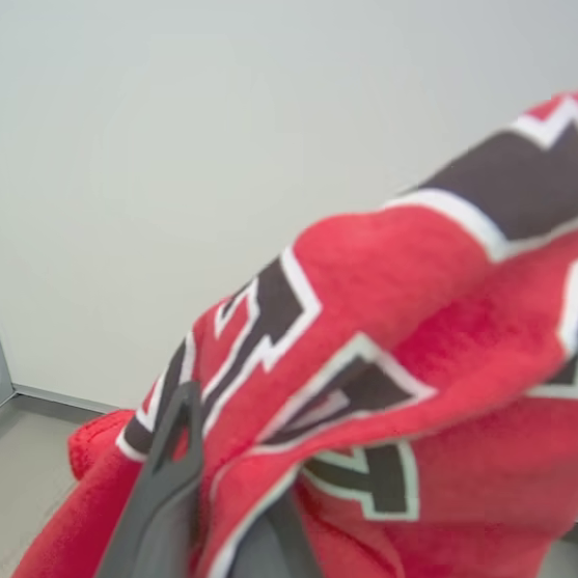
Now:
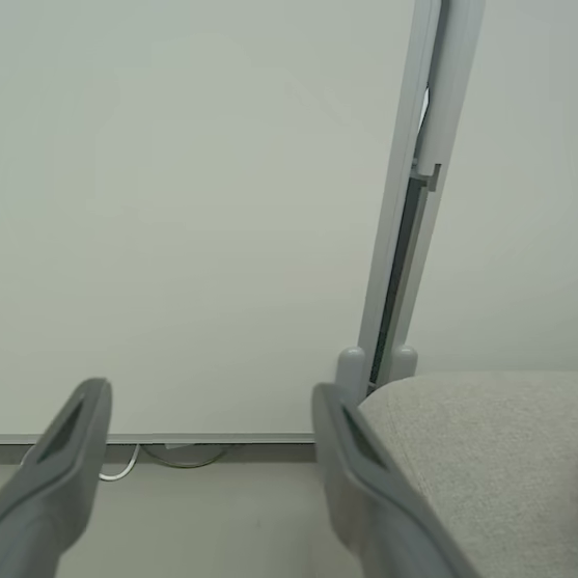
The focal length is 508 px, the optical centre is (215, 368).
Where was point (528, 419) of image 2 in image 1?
out of view
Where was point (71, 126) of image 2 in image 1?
[366, 100]
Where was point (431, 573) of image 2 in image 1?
on the gripper
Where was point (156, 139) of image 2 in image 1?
[473, 121]
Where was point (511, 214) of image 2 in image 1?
out of view
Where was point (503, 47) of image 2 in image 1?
out of view
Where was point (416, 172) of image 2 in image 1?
out of view
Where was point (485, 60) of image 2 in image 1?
out of view
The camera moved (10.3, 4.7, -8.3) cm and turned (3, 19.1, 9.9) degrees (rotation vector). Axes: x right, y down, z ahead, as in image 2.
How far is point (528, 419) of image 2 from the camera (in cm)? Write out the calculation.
Same point in image 1: out of view, so can't triangulate
Estimated depth ≈ 39.8 cm
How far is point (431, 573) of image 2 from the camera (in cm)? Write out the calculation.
Same point in image 1: it moves with the camera, so can't triangulate
Estimated depth ≈ 6.8 cm
